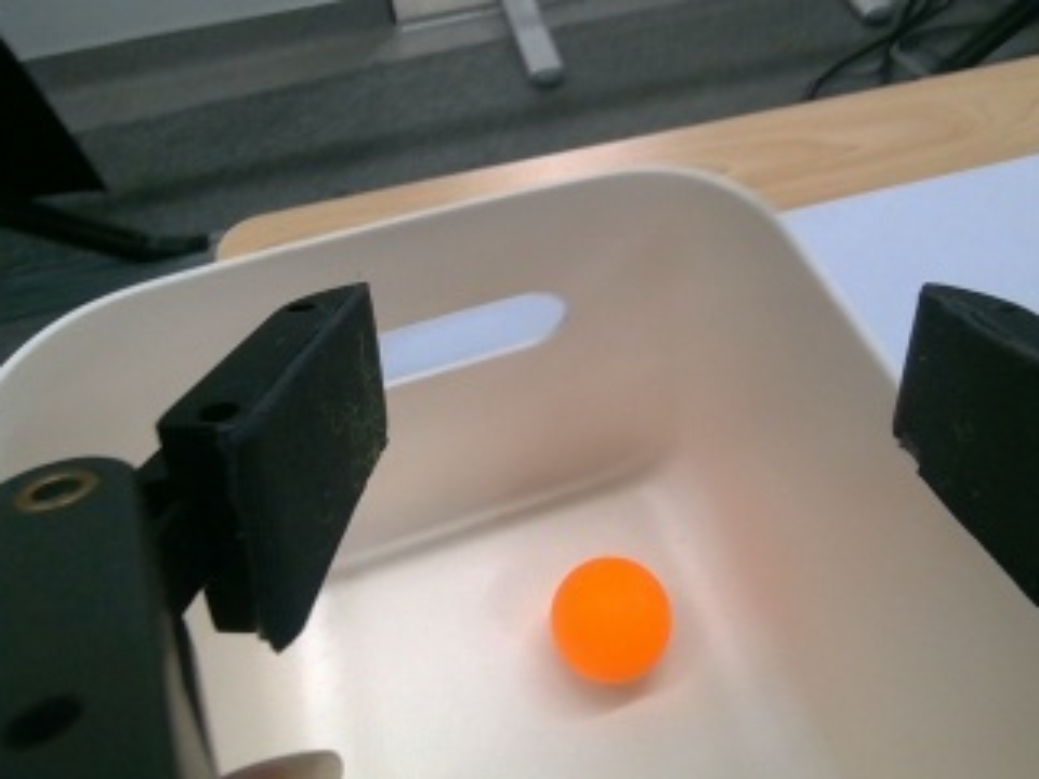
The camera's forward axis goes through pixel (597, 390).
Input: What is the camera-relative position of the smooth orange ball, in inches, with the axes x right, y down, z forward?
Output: (0.2, 2.9, 9.4)
